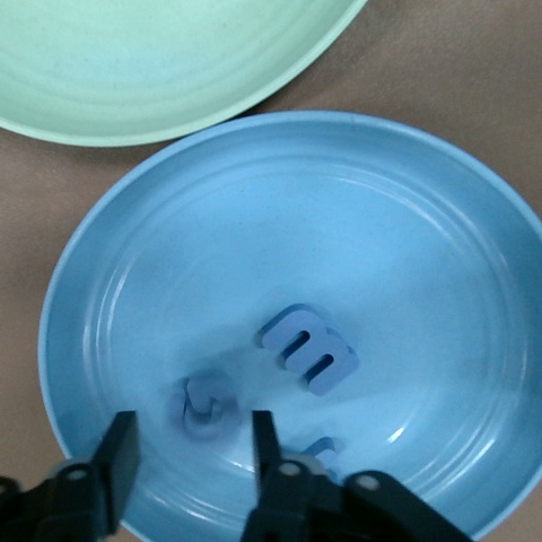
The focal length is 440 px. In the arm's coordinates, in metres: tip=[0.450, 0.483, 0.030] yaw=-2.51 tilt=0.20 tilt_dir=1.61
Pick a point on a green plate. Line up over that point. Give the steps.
Green plate: pixel (80, 72)
Where the gripper would land: (204, 391)
Error right in the image: about -0.043 m
Error up in the image: about 0.129 m
Image right, in the arm's axes = (cos(yaw), sin(yaw)) = (cos(-2.51), sin(-2.51)) = (-0.807, -0.590)
Image up, in the arm's axes = (-sin(yaw), cos(yaw)) = (0.590, -0.807)
Move = error right * image right + error up * image up = -0.043 * (-0.807, -0.590) + 0.129 * (0.590, -0.807) = (0.111, -0.079) m
New position = tip + move = (0.450, 0.483) + (0.111, -0.079) = (0.561, 0.404) m
Length of the move = sqrt(0.111^2 + (-0.079)^2) = 0.136 m
Lined up already (within 0.02 m)? 0.136 >= 0.02, so no
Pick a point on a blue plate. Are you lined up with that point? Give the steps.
Blue plate: pixel (353, 217)
Where the gripper would land: (204, 391)
Error right in the image: about 0.058 m
Error up in the image: about 0.076 m
Image right, in the arm's axes = (cos(yaw), sin(yaw)) = (cos(-2.51), sin(-2.51)) = (-0.807, -0.590)
Image up, in the arm's axes = (-sin(yaw), cos(yaw)) = (0.590, -0.807)
Move = error right * image right + error up * image up = 0.058 * (-0.807, -0.590) + 0.076 * (0.590, -0.807) = (-0.002, -0.096) m
New position = tip + move = (0.450, 0.483) + (-0.002, -0.096) = (0.448, 0.387) m
Length of the move = sqrt((-0.002)^2 + (-0.096)^2) = 0.096 m
Lined up (within 0.02 m)? 0.096 >= 0.02, so no
